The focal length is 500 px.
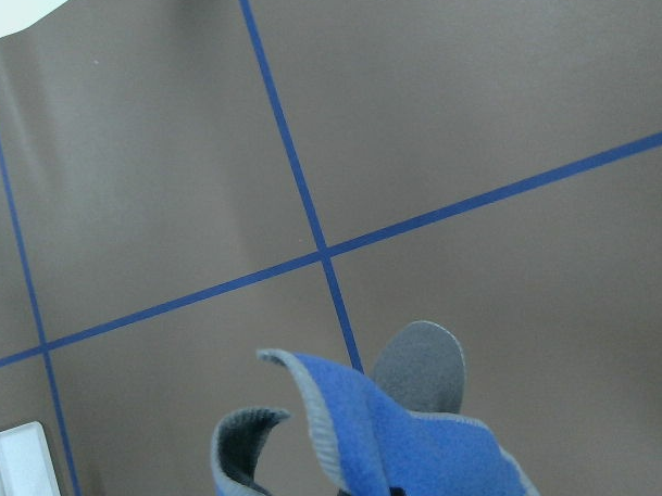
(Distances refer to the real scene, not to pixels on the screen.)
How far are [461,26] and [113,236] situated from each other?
0.444 m

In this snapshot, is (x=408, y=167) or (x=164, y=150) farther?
(x=164, y=150)

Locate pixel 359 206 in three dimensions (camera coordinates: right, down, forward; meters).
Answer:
(0.027, -0.040, 0.485)

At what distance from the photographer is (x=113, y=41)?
596 mm

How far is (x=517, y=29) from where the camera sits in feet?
1.414

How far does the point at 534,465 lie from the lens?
0.428 meters

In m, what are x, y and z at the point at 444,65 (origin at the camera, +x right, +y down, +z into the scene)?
(0.103, -0.166, 0.454)

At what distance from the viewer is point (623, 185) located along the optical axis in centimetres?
40.3

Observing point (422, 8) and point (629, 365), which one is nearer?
point (629, 365)

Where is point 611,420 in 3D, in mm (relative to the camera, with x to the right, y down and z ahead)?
(228, 140, 407)

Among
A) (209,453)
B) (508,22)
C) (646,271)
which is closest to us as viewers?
(646,271)

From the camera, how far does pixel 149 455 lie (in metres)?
0.579

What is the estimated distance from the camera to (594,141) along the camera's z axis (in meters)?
0.411

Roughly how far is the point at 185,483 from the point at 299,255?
290 millimetres

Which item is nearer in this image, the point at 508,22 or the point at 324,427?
the point at 324,427

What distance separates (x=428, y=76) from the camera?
1.509 feet

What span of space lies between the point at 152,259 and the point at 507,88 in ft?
1.356

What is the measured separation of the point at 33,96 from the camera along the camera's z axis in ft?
2.114

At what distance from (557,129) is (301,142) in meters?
0.236

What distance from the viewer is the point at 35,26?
2.108 feet

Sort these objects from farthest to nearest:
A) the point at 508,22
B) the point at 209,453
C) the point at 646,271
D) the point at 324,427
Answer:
1. the point at 209,453
2. the point at 508,22
3. the point at 646,271
4. the point at 324,427

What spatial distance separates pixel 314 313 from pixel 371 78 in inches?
9.27

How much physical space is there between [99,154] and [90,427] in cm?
33.0
